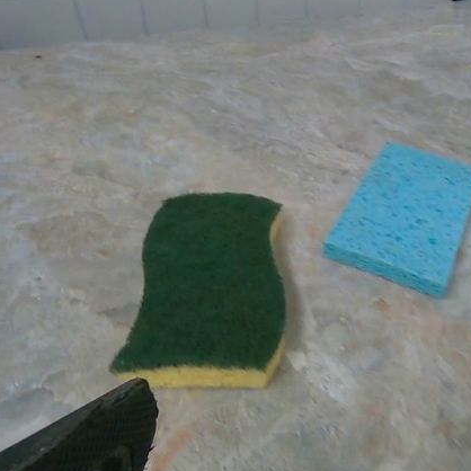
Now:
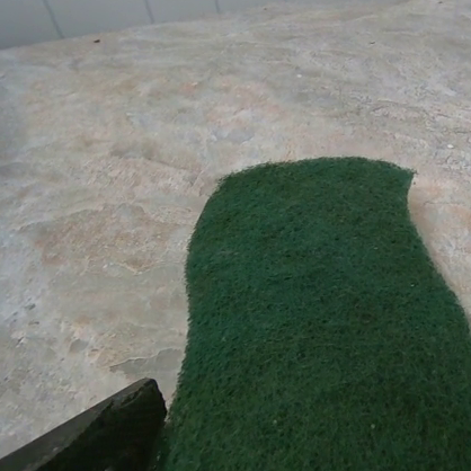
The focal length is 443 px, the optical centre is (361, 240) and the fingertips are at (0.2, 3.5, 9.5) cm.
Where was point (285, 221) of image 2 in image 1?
[199, 232]
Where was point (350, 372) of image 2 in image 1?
[220, 310]
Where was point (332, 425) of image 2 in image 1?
[208, 330]
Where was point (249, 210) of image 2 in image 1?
[180, 224]
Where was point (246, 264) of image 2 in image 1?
[175, 255]
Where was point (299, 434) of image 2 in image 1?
[193, 332]
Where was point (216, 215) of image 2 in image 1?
[160, 225]
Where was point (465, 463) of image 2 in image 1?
[262, 347]
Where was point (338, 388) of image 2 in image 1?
[214, 316]
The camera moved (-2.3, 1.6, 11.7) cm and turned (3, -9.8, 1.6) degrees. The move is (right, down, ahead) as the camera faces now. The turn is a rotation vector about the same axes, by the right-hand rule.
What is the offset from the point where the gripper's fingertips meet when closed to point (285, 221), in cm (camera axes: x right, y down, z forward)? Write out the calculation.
In image 1: (199, 232)
Lens distortion: small
Corrected for the turn = (199, 232) rotated by (-3, 9.8, -1.6) degrees = (281, 258)
Disparity in y = 258 − 221 = 37 px
Pixels from centre = 258 − 240 = 18 px
Depth = (focal length × move down − pixels from centre × move ahead) ÷ disparity = (443 × 1.6 − 18 × 11.7) ÷ 37 = (708.8 − 210.6) ÷ 37 = 498.2 ÷ 37 = 13.5 cm
Right of the camera = (x − centre x) × depth ÷ focal length = (285 − 361) × 13.5 ÷ 443 = -2.3 cm
Down from the camera = (y − centre y) × depth ÷ focal length = (221 − 240) × 13.5 ÷ 443 = -0.6 cm
From the fingertips = (right, down, depth) − fingertips = (-2.3, -0.6, 13.5) − (0.2, 3.5, 9.5) = (-2.5, -4.1, 4.0) cm
Between the fingers? no
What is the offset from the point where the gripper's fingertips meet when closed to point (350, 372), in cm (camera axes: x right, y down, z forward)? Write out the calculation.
In image 1: (220, 310)
Lens distortion: too large to triangulate
Depth by eye ≈ 9.2 cm
Right of the camera = (x − centre x) × depth ÷ focal length = (350 − 361) × 9.2 ÷ 443 = -0.2 cm
Down from the camera = (y − centre y) × depth ÷ focal length = (372 − 240) × 9.2 ÷ 443 = 2.7 cm
From the fingertips = (right, down, depth) − fingertips = (-0.2, 2.7, 9.2) − (0.2, 3.5, 9.5) = (-0.4, -0.8, -0.3) cm
Between the fingers? yes
